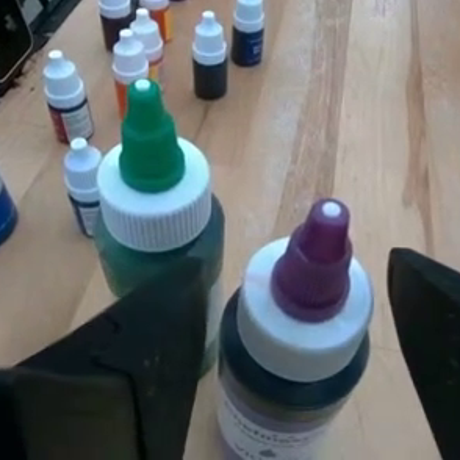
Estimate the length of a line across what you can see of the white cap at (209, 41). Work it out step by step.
Actual size ≈ 2.7 cm
Endpoints: (209, 11), (209, 64)
Size in the image = 64 − 11 = 53 px
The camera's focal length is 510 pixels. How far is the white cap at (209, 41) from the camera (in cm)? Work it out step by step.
Distance from the camera = focal length × actual size / size in the image = 510 × 2.7 / 53 = 26.0 cm
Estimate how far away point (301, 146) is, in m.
0.264
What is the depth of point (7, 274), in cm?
20.6
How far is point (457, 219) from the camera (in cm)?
23.8
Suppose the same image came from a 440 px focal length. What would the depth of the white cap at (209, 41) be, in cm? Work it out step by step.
Distance from the camera = focal length × actual size / size in the image = 440 × 2.7 / 53 = 22.4 cm
